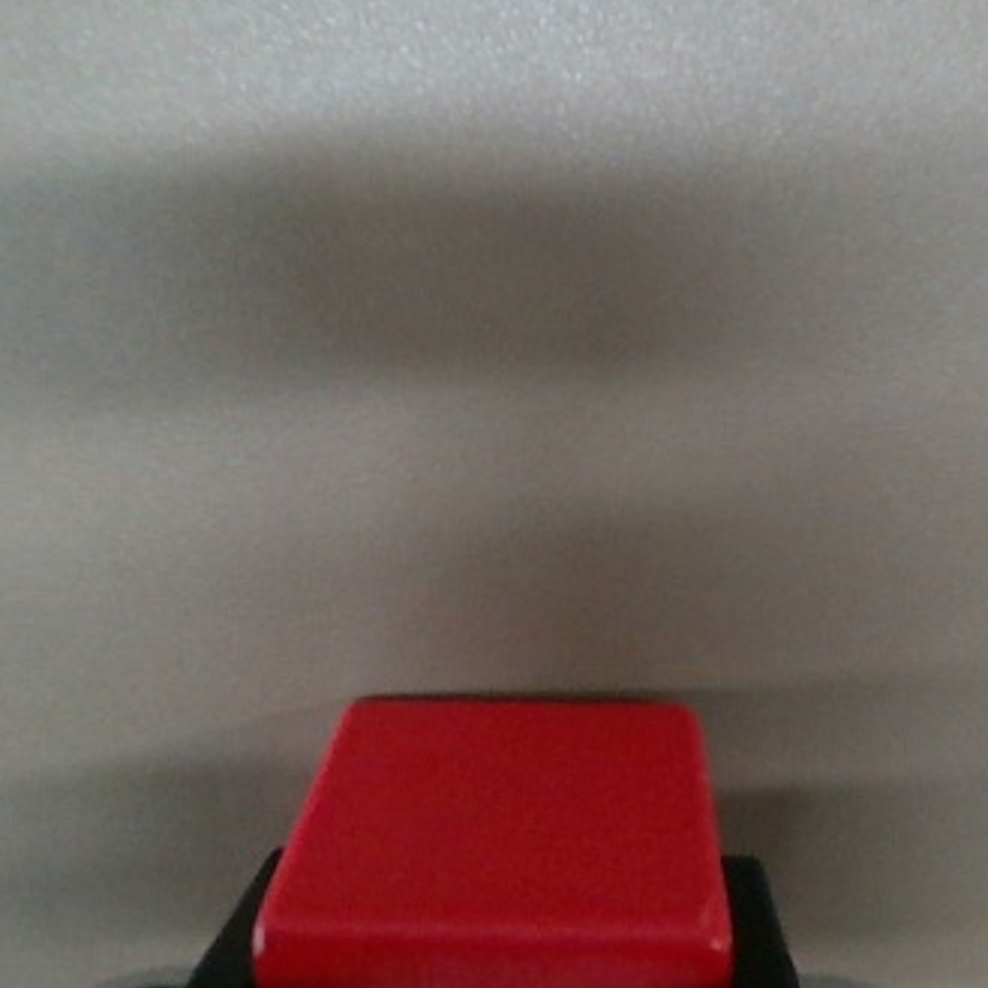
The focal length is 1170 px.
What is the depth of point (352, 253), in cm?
14.0
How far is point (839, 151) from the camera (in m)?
0.139
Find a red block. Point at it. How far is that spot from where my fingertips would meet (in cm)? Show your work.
Where the fingertips would meet: at (512, 915), depth ≈ 16.4 cm
Red block: at (494, 929), depth ≈ 11.9 cm
Forward = object depth - fingertip depth = 11.9 - 16.4 = -4.5 cm
Right of the fingertips ≈ 0.1 cm
Down from the fingertips ≈ -1.6 cm
Total distance = sqrt(forward^2 + right^2 + down^2) = sqrt((-4.5)^2 + 0.1^2 + (-1.6)^2) = 4.8 cm
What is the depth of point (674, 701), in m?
0.160
